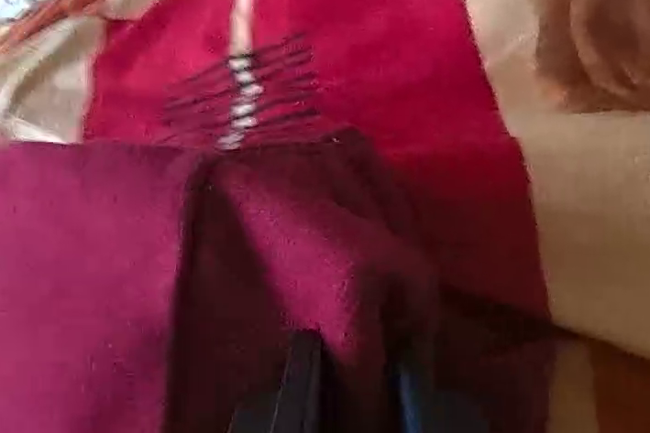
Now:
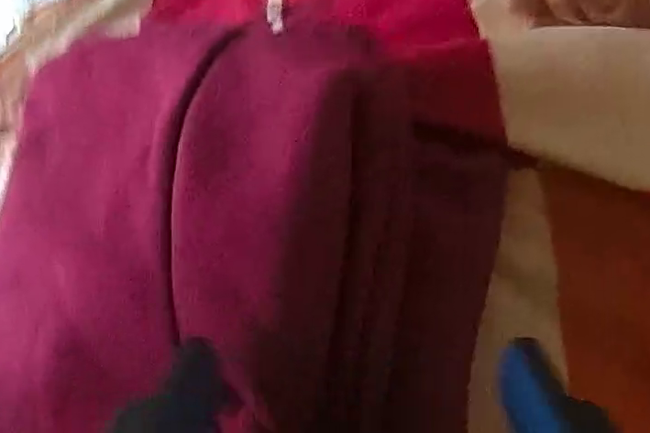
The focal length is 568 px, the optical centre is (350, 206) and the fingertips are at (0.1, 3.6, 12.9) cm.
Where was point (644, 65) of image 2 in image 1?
out of view
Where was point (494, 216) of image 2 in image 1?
[538, 415]
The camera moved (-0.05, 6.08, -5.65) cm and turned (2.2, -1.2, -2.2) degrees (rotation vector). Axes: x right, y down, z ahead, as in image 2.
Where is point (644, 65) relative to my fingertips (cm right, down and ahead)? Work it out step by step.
Match in image 1: out of view, so can't triangulate
Depth by eye ≈ 19.7 cm
Right of the camera ≈ 11.5 cm
Down from the camera ≈ -5.6 cm
Offset = (right, down, depth) - fingertips = (11.5, -5.6, 19.7) - (0.1, 3.6, 12.9) = (11.4, -9.2, 6.8) cm
Would the fingertips close on that exact spot? no
